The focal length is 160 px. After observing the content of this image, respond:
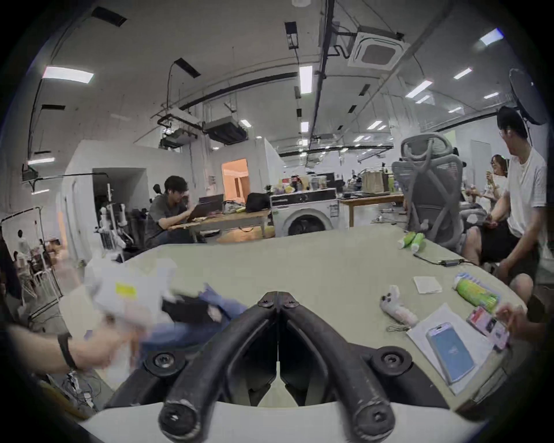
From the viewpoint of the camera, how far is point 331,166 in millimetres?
7536

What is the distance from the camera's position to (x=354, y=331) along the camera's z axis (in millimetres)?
291

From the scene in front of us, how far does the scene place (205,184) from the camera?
5.942 metres

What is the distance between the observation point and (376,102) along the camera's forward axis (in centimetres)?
499.3

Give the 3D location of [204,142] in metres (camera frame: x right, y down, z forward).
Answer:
(-2.937, -3.208, 5.745)

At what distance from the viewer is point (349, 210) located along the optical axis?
141.5 cm

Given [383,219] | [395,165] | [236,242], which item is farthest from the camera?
[383,219]

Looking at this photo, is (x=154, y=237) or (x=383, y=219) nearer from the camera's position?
(x=154, y=237)

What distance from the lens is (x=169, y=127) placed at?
422.3 centimetres

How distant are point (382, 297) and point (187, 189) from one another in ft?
6.043

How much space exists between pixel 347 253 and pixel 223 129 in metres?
5.732

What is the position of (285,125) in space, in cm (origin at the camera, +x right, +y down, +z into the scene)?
(43.9, -474.1, 722.8)

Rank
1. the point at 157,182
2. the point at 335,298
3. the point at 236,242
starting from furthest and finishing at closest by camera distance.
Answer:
the point at 157,182 > the point at 236,242 > the point at 335,298

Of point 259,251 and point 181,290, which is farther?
point 259,251

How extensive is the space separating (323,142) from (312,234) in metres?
8.148

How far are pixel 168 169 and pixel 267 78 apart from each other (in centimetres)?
438.3

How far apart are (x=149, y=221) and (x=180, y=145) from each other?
555.2 cm

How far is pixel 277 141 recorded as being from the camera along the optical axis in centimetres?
764.5

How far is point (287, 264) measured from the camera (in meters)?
0.705

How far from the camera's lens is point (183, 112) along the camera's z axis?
329.4cm

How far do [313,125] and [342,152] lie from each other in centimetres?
211.6

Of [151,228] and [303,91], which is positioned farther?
[303,91]

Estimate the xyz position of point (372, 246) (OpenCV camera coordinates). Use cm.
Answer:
(48.3, 12.3, 73.2)
